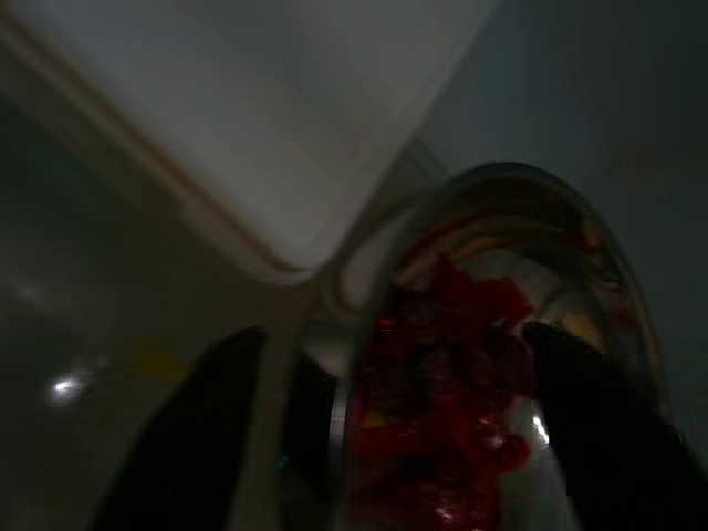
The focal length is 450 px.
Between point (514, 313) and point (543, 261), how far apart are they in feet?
0.105

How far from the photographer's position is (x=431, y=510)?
15.9 centimetres

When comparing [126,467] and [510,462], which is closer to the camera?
[126,467]

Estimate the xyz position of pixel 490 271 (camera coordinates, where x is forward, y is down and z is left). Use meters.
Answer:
(0.189, 0.005, -0.058)

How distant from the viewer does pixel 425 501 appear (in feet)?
0.524

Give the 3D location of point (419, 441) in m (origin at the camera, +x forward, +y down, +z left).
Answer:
(0.164, 0.067, -0.024)

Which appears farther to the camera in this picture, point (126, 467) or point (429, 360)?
point (429, 360)

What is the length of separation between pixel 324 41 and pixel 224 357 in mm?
182

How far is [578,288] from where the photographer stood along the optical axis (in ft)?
0.669

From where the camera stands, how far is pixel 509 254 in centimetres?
19.3

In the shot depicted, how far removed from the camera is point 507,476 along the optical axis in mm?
192

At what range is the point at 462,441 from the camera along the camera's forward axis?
6.50 inches

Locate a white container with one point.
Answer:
(253, 100)

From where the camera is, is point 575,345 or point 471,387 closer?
point 575,345

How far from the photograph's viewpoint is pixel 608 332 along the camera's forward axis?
210mm

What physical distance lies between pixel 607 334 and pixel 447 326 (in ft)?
0.297

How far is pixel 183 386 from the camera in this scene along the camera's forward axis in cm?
8.3
